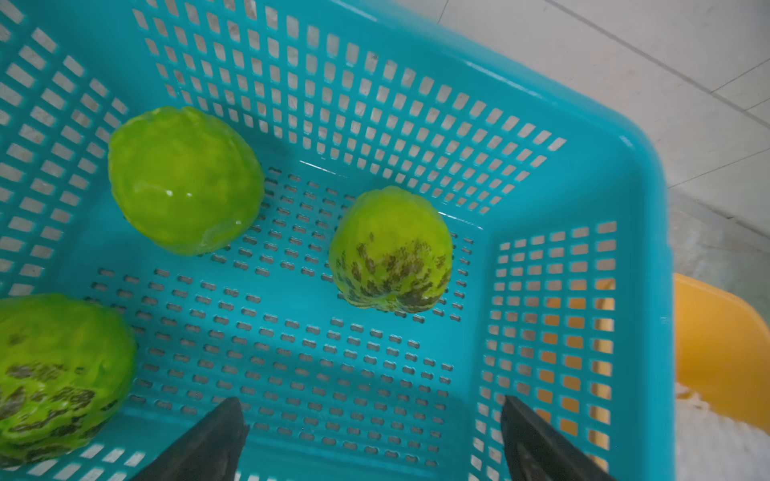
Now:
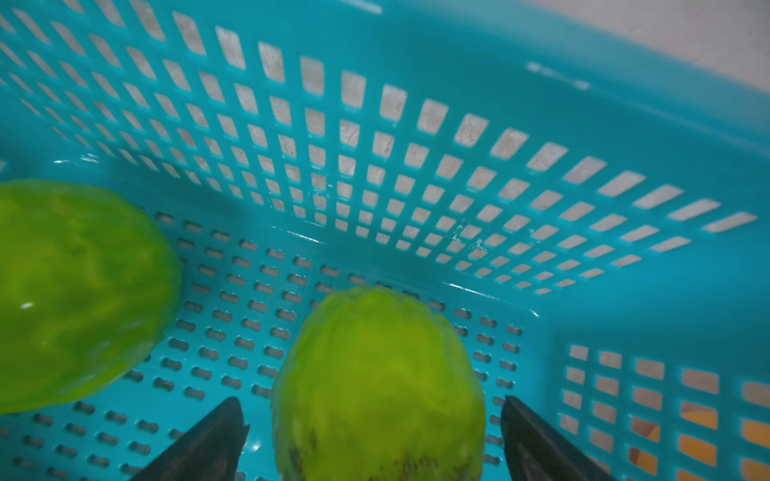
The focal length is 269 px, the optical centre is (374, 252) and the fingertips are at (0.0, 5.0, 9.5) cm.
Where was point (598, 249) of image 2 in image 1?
[508, 168]
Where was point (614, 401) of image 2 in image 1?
[521, 264]
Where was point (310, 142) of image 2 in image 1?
[342, 92]
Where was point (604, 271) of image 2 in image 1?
[514, 186]
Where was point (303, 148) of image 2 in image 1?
[336, 96]
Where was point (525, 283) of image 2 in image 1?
[474, 204]
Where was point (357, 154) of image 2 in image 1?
[367, 101]
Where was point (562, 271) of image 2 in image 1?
[492, 189]
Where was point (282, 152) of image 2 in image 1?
[322, 99]
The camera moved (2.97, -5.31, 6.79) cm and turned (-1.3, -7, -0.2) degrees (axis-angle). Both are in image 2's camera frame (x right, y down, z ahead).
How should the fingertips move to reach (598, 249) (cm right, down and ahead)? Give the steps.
Same point in image 1: (508, 168)
Lens distortion: small, but non-square pixels can throw off triangulation
Depth ≈ 9.9 cm
Right of the camera = (x - centre x) * depth / focal length = (598 - 374) * 9.9 / 269 = 8.2 cm
Down from the camera = (y - centre y) * depth / focal length = (249 - 252) * 9.9 / 269 = -0.1 cm
Offset = (right, down, depth) - fingertips = (8.2, -0.1, 9.9) - (0.0, 5.0, 9.5) = (8.2, -5.1, 0.4) cm
Between the fingers? no
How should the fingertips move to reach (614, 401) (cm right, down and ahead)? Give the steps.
Same point in image 1: (521, 264)
Lens distortion: small
Corrected for the turn = (521, 264) rotated by (1.3, 7, 0.2) degrees = (567, 259)
Disparity in y = 259 - 401 = -142 px
Pixels from centre = 259 - 252 = 7 px
Depth = (focal length * move down - pixels from centre * move ahead) / disparity = (269 * (-5.31) - 7 * 6.79) / (-142) = (-1428.39 - 47.53) / (-142) = -1475.92 / (-142) = 10.4 cm
Right of the camera ≈ 9.4 cm
Down from the camera ≈ 5.4 cm
Offset = (right, down, depth) - fingertips = (9.4, 5.4, 10.4) - (0.0, 5.0, 9.5) = (9.4, 0.4, 0.9) cm
Between the fingers? no
